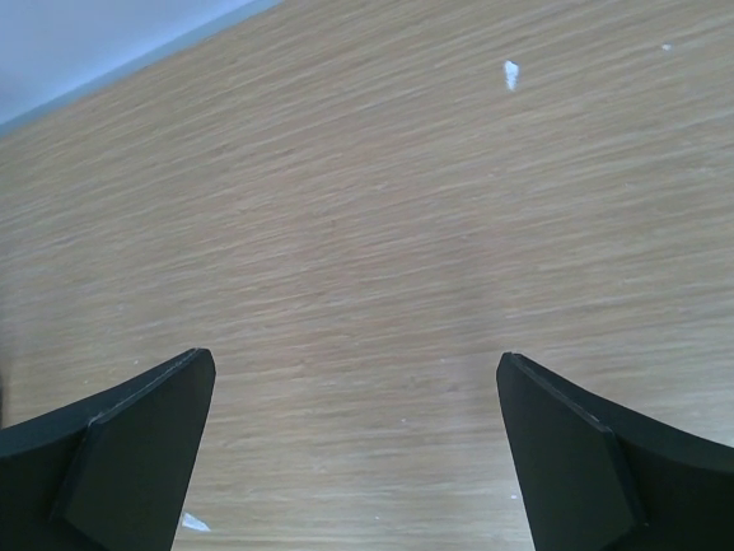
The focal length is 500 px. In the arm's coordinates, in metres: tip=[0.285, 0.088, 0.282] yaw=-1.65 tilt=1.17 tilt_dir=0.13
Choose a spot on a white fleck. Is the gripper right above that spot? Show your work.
White fleck: at (509, 69)
Spot straight below the gripper: (506, 407)
Offset right in the picture ≈ 0.023 m
Offset up in the picture ≈ 0.291 m
Picture right, in the arm's axes = (cos(yaw), sin(yaw)) = (cos(-1.65), sin(-1.65)) = (-0.079, -0.997)
Picture up, in the arm's axes = (-sin(yaw), cos(yaw)) = (0.997, -0.079)
Move = offset right · picture right + offset up · picture up = 0.023 · (-0.079, -0.997) + 0.291 · (0.997, -0.079) = (0.288, -0.046) m
New position = tip + move = (0.285, 0.088) + (0.288, -0.046) = (0.573, 0.042) m
Length of the move = √(0.288² + (-0.046)²) = 0.292 m
Lined up (within 0.02 m)? 0.292 ≥ 0.02, so no
